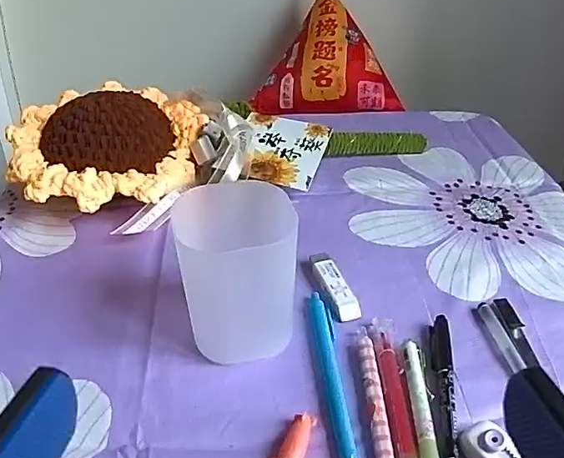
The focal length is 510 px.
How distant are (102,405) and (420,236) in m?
0.29

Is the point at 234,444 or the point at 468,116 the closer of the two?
the point at 234,444

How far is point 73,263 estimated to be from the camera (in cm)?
39.9

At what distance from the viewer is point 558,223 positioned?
0.44 meters

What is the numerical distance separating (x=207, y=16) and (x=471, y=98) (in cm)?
48.4

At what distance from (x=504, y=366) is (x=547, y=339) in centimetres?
4.8

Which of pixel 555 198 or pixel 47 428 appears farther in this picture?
pixel 555 198

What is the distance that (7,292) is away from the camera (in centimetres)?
36.9

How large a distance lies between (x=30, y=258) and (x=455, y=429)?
356 mm

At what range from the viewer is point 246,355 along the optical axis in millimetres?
317

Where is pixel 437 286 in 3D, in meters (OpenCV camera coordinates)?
(0.119, 0.044, 0.379)

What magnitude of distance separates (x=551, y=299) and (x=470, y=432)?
0.517 feet

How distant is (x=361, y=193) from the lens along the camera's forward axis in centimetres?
48.2

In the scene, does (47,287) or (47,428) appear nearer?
(47,428)

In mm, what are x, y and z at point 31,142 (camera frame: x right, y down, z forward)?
(-246, -85, 455)

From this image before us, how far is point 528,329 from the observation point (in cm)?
34.0

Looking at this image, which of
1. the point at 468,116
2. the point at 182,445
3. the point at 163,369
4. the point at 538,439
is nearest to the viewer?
the point at 538,439

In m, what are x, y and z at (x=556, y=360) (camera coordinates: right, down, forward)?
(0.192, 0.093, 0.313)

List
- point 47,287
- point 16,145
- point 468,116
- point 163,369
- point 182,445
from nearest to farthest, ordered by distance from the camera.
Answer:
point 182,445 → point 163,369 → point 47,287 → point 16,145 → point 468,116

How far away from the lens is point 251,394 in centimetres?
30.2

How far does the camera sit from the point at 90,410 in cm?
28.8

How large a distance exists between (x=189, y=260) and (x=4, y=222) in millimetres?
279

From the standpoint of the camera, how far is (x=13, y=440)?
82mm
